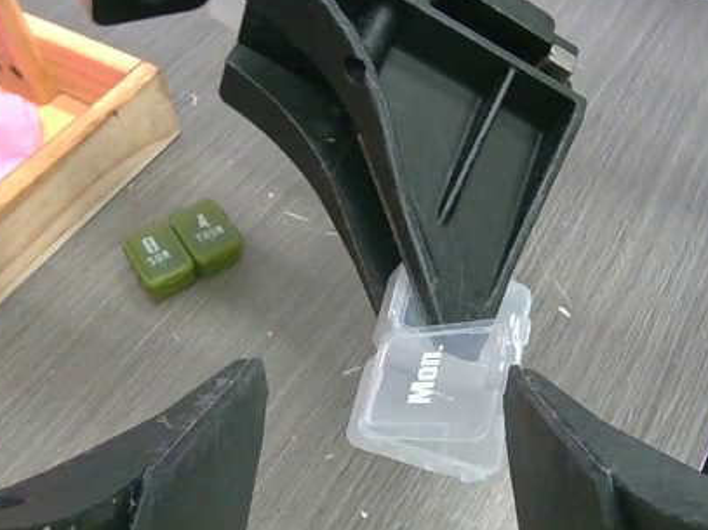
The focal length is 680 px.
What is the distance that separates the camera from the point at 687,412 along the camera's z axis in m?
0.336

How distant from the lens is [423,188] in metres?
0.184

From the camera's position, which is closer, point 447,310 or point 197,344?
point 447,310

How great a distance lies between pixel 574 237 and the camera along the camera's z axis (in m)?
0.409

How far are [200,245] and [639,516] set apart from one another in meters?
0.336

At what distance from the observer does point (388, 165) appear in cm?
18.1

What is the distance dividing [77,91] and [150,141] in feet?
0.246

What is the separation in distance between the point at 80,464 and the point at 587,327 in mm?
325

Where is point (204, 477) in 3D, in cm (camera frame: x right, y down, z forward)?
(-2.2, 3.1, 9.9)

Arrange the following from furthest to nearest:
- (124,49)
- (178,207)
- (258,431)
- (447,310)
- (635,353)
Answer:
(124,49)
(178,207)
(635,353)
(447,310)
(258,431)

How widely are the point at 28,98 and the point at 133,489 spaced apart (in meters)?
0.476

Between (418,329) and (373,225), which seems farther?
(373,225)

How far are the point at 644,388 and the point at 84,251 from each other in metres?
0.328

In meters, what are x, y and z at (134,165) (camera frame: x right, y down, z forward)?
(-0.139, -0.063, 0.447)

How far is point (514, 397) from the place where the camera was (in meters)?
0.135

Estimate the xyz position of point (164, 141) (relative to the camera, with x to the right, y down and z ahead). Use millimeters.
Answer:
(-124, -81, 461)

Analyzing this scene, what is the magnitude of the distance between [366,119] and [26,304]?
286 millimetres

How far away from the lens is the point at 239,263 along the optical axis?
1.330 feet

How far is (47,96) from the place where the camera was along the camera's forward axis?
0.484 m

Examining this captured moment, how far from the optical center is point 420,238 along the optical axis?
17.8 centimetres

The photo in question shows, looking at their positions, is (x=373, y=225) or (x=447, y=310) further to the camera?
(x=373, y=225)

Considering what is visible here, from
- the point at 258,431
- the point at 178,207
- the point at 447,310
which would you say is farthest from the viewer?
the point at 178,207

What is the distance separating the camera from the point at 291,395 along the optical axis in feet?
1.152
